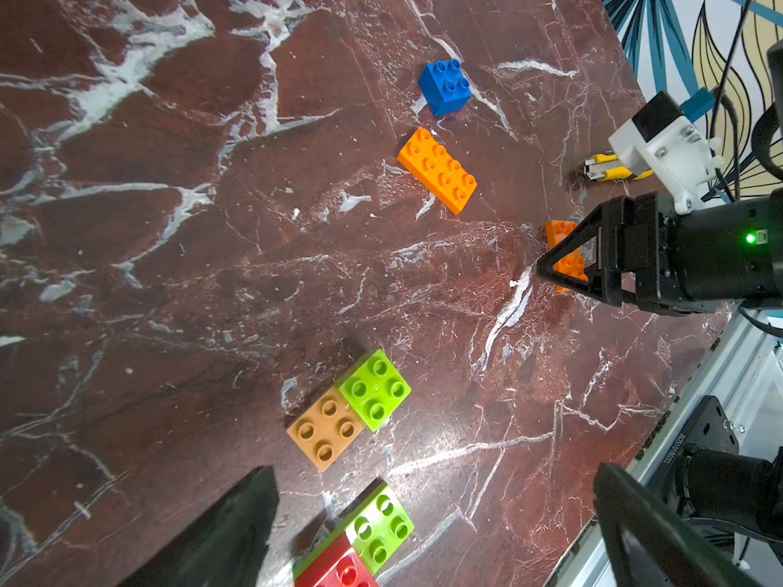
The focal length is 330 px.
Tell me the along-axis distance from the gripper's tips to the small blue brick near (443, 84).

~24.9 centimetres

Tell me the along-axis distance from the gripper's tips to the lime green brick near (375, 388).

~8.5 centimetres

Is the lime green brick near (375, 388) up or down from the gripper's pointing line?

down

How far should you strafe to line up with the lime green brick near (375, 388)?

3.4 centimetres to the left

